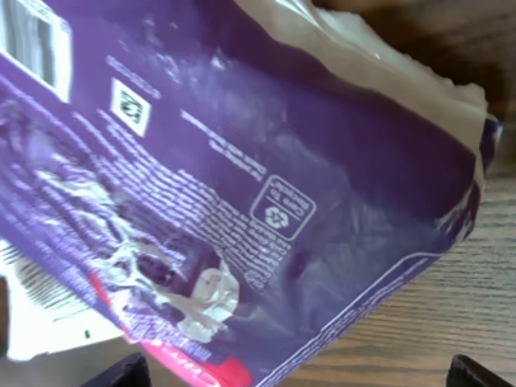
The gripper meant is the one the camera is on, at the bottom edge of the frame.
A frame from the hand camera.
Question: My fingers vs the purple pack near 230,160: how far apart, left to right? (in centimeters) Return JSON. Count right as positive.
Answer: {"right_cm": -1.2}

